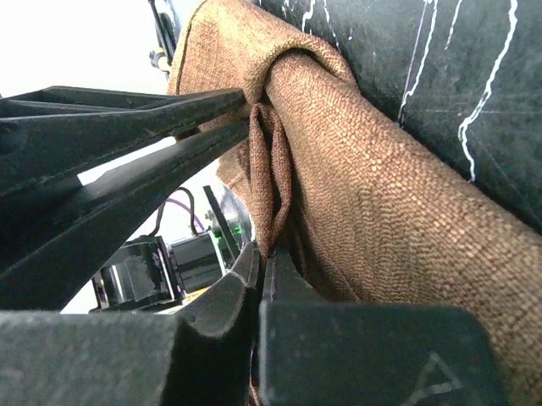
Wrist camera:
### hey which is further back, the point at (225,348) or the point at (35,183)
The point at (35,183)

### Depth to the point at (8,266), please.
93 mm

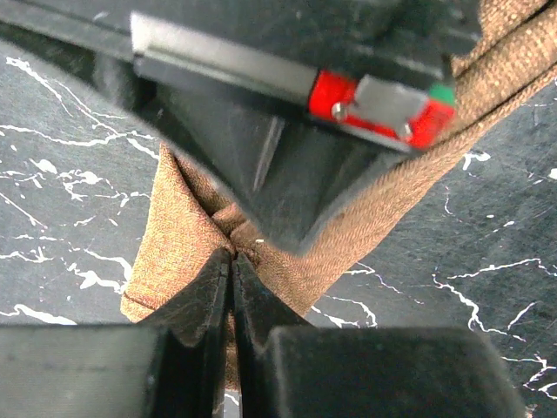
### hey which is further back, the point at (84,258) or the point at (160,150)
The point at (84,258)

### Depth to the point at (458,156), please.
152 mm

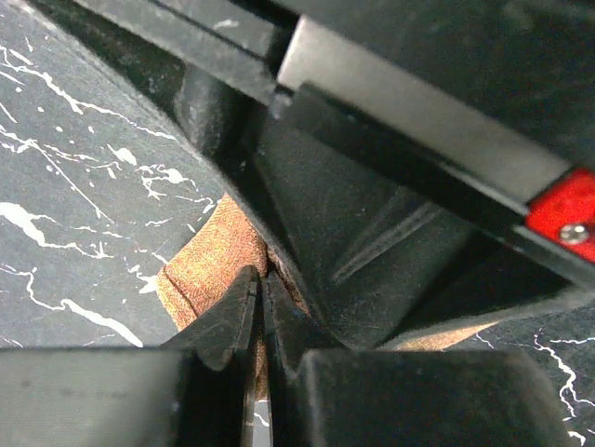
### hey which is further back, the point at (390,211) or the point at (37,220)
The point at (37,220)

### Depth to the point at (153,110), please.
64 mm

